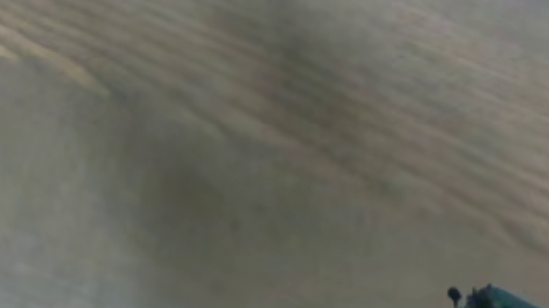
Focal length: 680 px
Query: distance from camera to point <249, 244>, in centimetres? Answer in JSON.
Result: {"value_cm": 38.8}
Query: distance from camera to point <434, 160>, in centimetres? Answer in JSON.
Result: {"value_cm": 43.2}
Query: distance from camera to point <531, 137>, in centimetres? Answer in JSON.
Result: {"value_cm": 45.2}
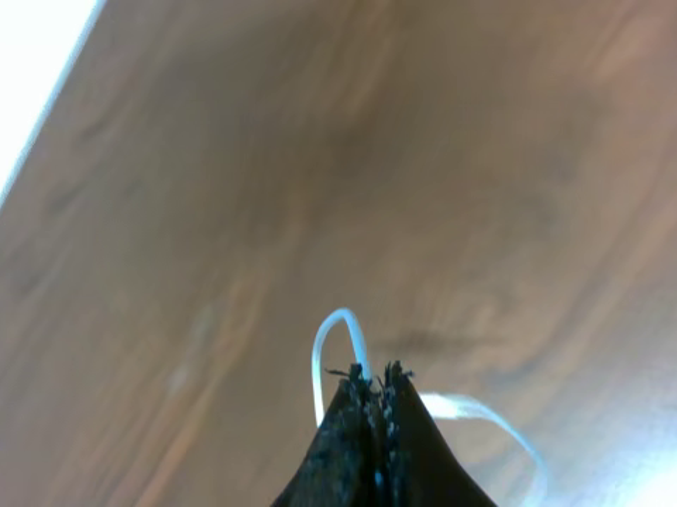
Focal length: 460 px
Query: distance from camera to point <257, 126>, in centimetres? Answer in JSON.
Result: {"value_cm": 42.7}
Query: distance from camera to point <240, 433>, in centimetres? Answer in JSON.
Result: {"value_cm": 38.9}
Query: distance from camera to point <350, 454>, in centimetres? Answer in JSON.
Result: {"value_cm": 6.9}
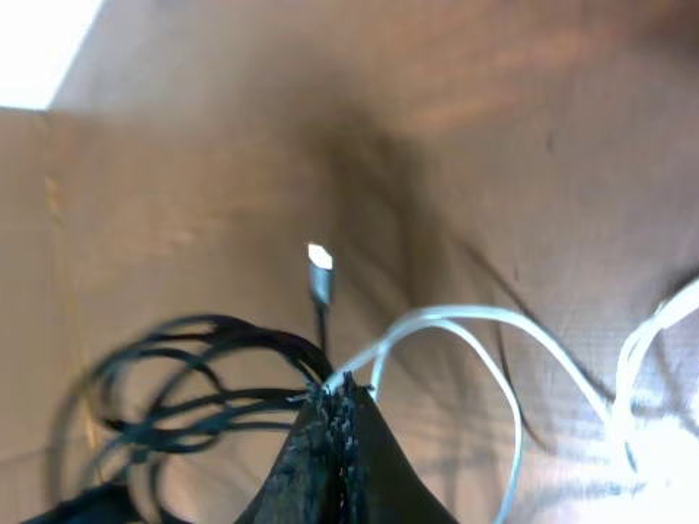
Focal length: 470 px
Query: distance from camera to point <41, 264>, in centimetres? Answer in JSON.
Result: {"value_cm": 79.1}
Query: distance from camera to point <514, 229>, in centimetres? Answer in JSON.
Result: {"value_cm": 23.6}
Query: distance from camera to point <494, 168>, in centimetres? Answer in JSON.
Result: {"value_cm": 24.0}
